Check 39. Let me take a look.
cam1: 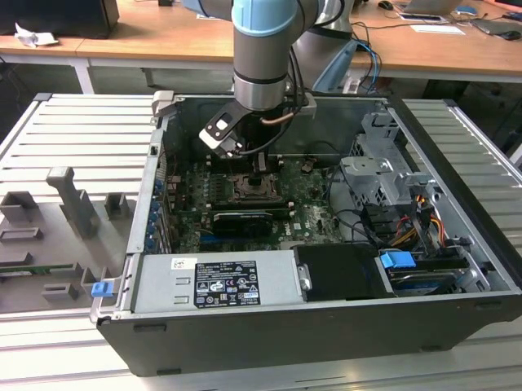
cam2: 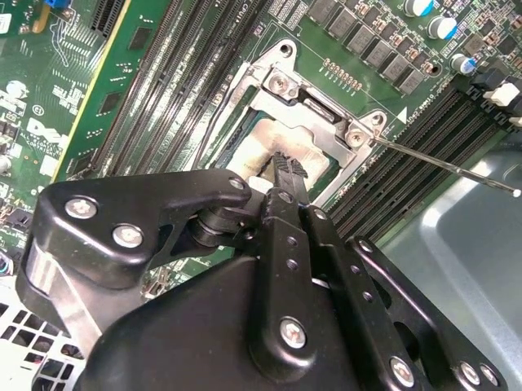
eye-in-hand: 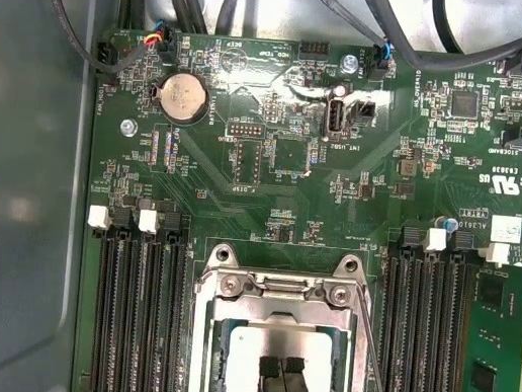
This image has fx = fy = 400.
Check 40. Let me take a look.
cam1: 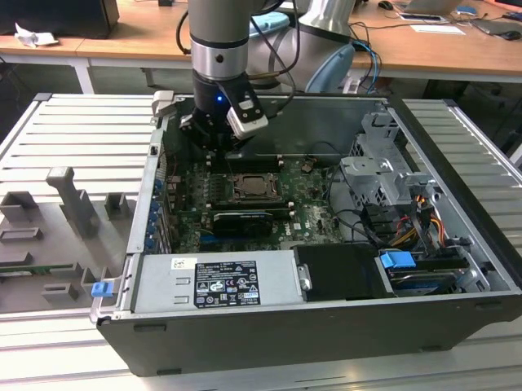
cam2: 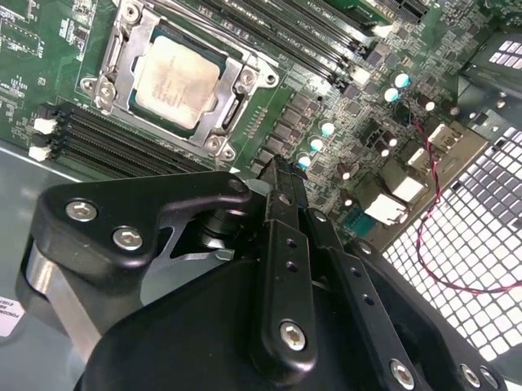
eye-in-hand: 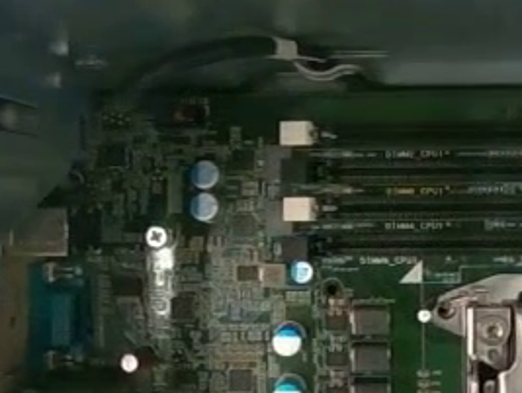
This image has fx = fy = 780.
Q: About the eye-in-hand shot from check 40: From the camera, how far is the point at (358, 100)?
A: About 8.6 in
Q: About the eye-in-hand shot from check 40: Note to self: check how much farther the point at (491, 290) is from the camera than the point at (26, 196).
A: About 1.8 in
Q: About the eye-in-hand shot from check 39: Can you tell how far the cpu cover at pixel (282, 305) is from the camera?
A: About 6.5 in
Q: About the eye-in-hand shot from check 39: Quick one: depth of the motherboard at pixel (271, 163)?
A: About 7.0 in
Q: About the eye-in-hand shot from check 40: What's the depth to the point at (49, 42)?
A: About 6.1 in
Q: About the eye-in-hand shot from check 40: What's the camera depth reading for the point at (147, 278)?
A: About 9.0 in
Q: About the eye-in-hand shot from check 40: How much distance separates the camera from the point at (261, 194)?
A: About 8.8 in
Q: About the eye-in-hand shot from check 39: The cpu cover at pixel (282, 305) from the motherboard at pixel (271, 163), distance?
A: About 2.4 in
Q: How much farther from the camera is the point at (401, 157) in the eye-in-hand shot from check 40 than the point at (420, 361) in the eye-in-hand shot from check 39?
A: 1.9 in
